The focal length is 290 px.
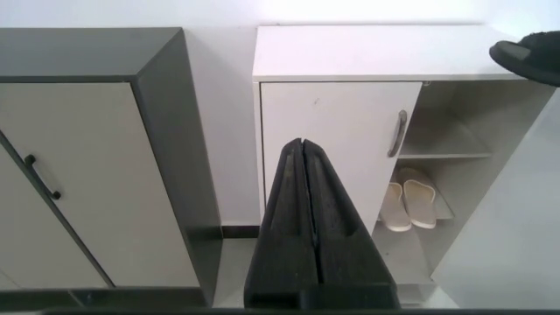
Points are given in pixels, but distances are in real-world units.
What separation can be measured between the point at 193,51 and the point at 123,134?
0.291 metres

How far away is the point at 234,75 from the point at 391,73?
40.3cm

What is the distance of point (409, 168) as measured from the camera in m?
0.877

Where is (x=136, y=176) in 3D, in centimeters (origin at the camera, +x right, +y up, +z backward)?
(-26.2, -2.9, -53.5)

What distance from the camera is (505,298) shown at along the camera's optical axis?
64.7 cm

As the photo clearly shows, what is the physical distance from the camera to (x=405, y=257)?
89.4cm

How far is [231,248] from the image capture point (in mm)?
1076

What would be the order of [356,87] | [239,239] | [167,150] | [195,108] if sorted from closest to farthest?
[356,87] → [167,150] → [195,108] → [239,239]

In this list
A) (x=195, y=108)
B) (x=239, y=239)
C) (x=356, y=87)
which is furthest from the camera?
(x=239, y=239)

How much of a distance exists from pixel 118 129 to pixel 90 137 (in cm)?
5.7

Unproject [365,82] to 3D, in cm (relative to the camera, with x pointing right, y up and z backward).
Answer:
(12.5, 11.3, -42.3)

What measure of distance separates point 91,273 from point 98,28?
2.009 ft

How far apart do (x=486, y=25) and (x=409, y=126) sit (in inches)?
10.75

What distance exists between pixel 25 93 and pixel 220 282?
30.59 inches

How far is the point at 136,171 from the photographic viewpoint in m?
0.526

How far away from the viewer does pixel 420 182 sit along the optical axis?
0.798 m

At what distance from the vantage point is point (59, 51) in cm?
50.6

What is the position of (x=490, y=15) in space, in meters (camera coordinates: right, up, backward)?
(0.468, 0.320, -0.646)

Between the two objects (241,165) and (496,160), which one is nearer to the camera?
(496,160)

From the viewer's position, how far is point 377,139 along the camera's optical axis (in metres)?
0.491

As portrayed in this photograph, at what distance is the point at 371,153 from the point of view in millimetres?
511

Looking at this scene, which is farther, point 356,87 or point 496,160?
point 496,160

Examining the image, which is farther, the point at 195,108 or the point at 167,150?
the point at 195,108
